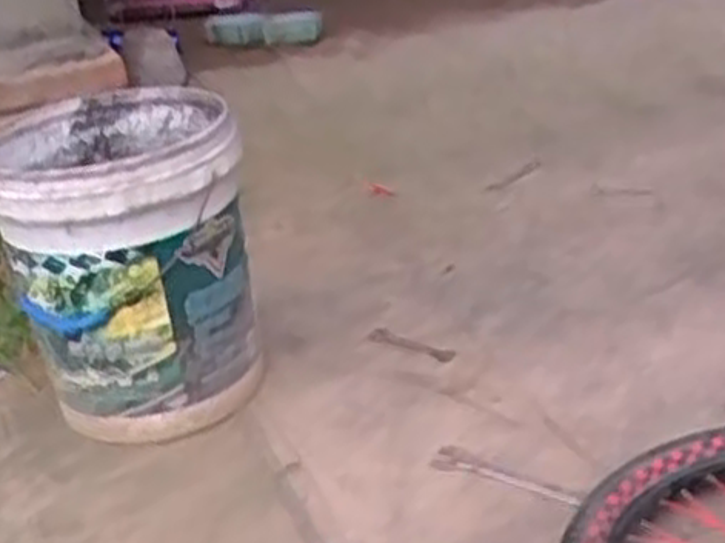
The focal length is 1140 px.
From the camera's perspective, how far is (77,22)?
208.3 centimetres

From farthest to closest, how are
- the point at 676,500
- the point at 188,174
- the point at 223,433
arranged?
the point at 223,433
the point at 188,174
the point at 676,500

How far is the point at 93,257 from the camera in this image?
1.34 m

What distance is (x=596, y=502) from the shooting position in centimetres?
112.0

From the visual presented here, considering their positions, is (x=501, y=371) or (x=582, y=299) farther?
(x=582, y=299)

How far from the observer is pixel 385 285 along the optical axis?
1.78m

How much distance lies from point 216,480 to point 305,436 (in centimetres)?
11.5

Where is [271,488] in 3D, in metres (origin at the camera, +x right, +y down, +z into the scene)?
(-0.104, 0.252, 1.350)

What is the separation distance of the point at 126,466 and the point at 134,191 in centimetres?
33.8

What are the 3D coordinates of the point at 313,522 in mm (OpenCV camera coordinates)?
(-52, 272, 1255)

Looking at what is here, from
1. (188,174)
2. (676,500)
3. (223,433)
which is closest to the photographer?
(676,500)

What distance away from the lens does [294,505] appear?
1294 millimetres

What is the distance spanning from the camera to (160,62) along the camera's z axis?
8.054 ft

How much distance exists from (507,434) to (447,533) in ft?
0.59

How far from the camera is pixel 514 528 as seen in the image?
1.20m

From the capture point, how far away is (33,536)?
1.31m

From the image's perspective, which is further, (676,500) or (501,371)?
(501,371)

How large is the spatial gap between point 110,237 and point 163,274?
3.32 inches

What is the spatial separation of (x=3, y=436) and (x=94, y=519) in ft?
0.73

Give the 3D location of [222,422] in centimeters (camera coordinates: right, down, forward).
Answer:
(-17.7, 19.3, 149.0)

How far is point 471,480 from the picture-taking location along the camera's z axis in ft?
4.24

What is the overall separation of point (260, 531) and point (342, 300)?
536 mm

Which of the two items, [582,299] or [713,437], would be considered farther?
[582,299]
